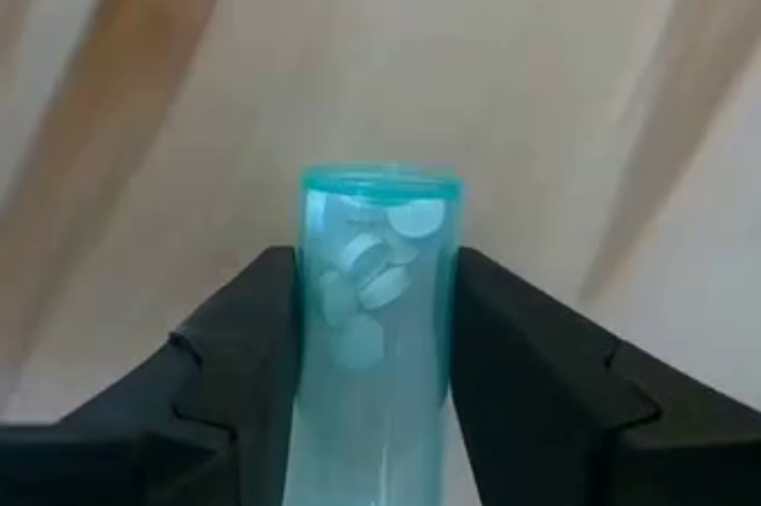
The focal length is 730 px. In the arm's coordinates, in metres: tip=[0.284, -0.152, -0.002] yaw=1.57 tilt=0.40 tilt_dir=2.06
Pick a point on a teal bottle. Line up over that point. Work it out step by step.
Teal bottle: at (377, 311)
Spot straight below the gripper: (382, 283)
Offset right in the image ≈ -0.007 m
Offset up in the image ≈ 0.002 m
Image right, in the arm's axes = (cos(yaw), sin(yaw)) = (cos(1.57), sin(1.57)) = (0.001, 1.000)
Image up, in the arm's axes = (-sin(yaw), cos(yaw)) = (-1.000, 0.001)
Move = offset right · image right + offset up · image up = -0.007 · (0.001, 1.000) + 0.002 · (-1.000, 0.001) = (-0.002, -0.007) m
Goal = tip + move = (0.284, -0.152) + (-0.002, -0.007) = (0.282, -0.159) m
Length of the move = √((-0.002)² + (-0.007)²) = 0.007 m
Lined up before moving (within 0.02 m)? 0.007 < 0.02, so yes
